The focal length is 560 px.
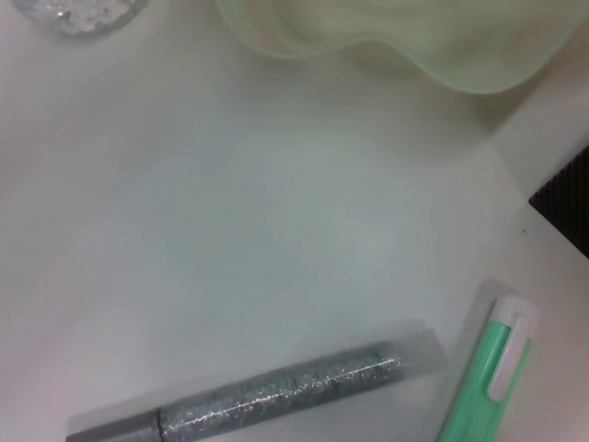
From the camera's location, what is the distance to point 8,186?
222 mm

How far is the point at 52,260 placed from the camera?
213mm

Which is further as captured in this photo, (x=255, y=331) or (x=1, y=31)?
(x=1, y=31)

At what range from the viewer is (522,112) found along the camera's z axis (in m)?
0.23

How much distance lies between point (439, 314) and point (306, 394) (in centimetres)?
5.7

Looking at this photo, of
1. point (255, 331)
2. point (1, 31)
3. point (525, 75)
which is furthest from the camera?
point (1, 31)

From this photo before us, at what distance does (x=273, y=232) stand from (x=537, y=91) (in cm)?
12.2

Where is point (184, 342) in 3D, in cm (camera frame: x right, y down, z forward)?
(-4.2, 4.4, 20.3)

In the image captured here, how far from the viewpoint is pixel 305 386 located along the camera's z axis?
0.19 metres

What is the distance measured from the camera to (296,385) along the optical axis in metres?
0.19

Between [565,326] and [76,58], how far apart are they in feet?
0.73

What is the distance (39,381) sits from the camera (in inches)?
7.88

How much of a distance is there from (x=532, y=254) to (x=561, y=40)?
77 mm

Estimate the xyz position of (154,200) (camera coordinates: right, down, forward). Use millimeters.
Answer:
(-58, -9, 220)

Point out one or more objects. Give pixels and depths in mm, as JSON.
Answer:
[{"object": "glue stick", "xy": [277, 397], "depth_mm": 188}, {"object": "art knife", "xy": [488, 378], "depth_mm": 195}]

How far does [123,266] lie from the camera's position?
8.34 inches

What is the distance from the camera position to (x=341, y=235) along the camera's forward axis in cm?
21.4

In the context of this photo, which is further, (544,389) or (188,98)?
(188,98)
